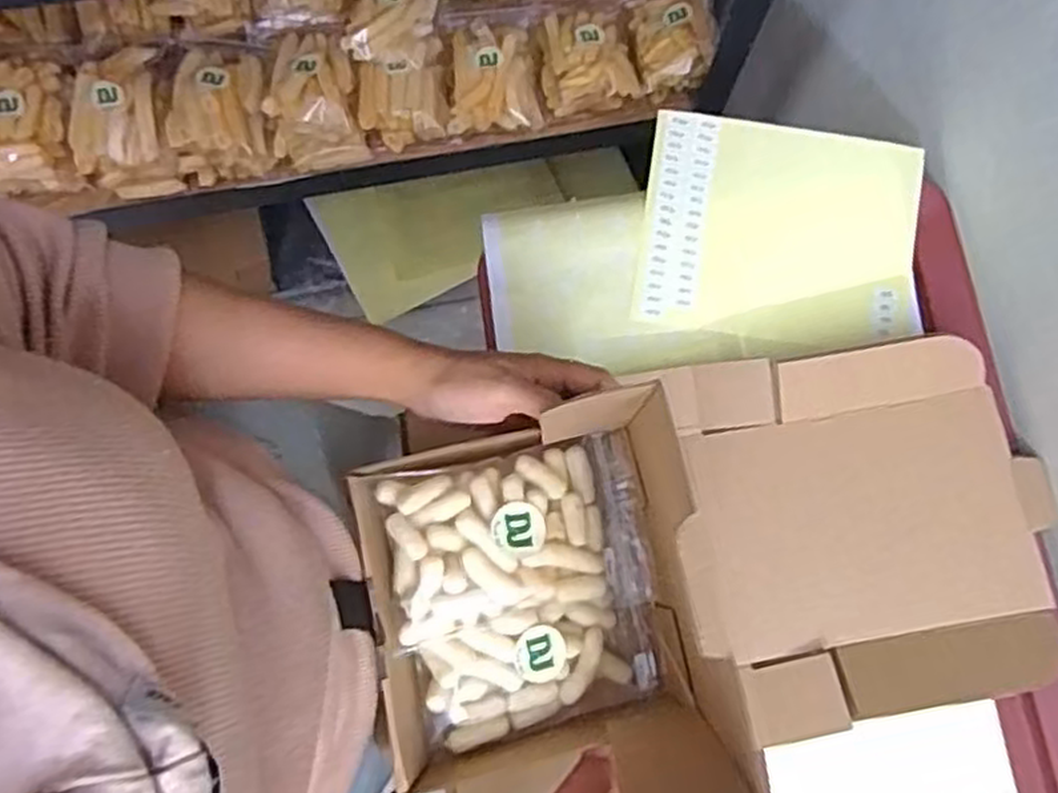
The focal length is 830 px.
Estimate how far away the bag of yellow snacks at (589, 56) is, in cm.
83.6
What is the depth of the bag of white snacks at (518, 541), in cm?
45.1
